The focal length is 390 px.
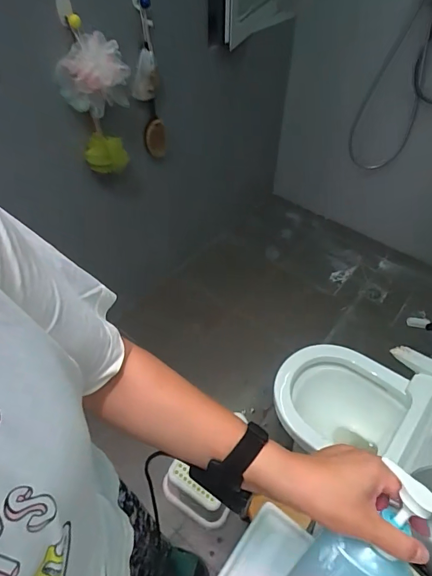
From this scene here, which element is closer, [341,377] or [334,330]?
[341,377]

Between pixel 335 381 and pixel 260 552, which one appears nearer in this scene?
pixel 260 552

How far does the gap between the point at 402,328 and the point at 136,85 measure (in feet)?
4.916

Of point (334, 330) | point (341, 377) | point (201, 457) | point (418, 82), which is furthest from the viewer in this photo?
point (334, 330)

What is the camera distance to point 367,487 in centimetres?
34.8

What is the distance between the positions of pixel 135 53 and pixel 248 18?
2.026ft

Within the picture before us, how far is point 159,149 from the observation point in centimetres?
142.0

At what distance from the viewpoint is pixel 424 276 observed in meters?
1.984

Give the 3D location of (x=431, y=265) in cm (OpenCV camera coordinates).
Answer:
(111.6, -11.8, 200.9)

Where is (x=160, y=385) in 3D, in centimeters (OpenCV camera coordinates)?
(-5.5, 9.6, 38.9)

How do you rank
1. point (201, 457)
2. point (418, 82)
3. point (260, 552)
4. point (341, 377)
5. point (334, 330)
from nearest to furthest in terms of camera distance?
point (201, 457)
point (260, 552)
point (341, 377)
point (418, 82)
point (334, 330)

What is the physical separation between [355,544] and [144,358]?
26.4 centimetres

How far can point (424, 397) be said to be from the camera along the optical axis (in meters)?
1.100

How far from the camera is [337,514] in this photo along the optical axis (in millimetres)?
337

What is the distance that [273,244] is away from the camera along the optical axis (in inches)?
83.22

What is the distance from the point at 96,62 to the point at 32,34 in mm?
157

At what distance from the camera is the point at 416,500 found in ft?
1.144

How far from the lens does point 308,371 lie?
1243 mm

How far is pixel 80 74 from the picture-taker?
101.4 centimetres

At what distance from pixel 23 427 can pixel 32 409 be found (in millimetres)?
12

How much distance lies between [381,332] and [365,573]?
1616 millimetres

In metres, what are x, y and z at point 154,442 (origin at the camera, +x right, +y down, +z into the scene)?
(-0.061, 0.154, 0.392)

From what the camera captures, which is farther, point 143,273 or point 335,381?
point 143,273
